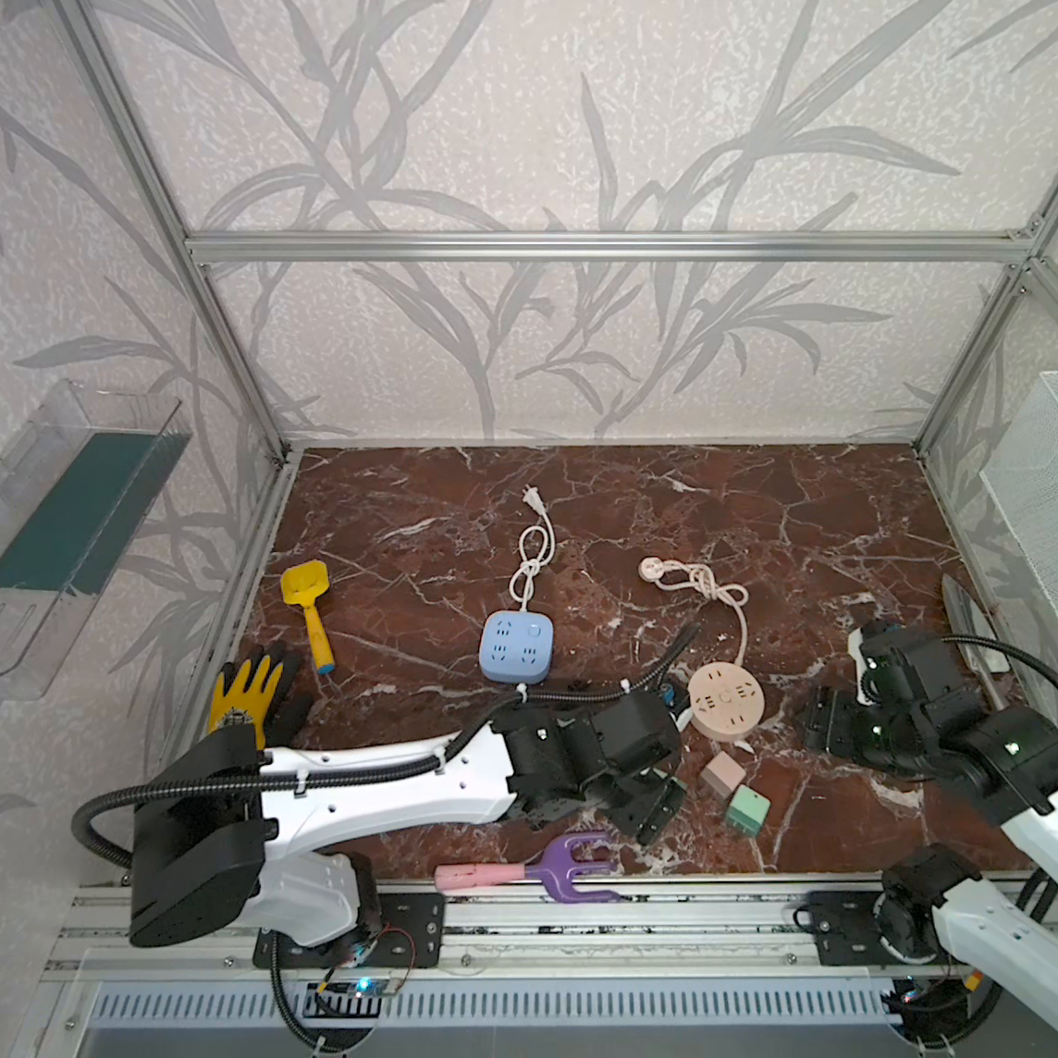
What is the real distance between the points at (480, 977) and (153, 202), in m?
1.022
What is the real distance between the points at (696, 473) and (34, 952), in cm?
107.1
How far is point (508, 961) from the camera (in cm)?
74.0
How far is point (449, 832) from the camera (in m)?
0.821
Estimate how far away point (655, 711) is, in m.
0.595
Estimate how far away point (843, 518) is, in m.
1.147
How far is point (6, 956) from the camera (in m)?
0.687
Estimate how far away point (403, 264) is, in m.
1.014
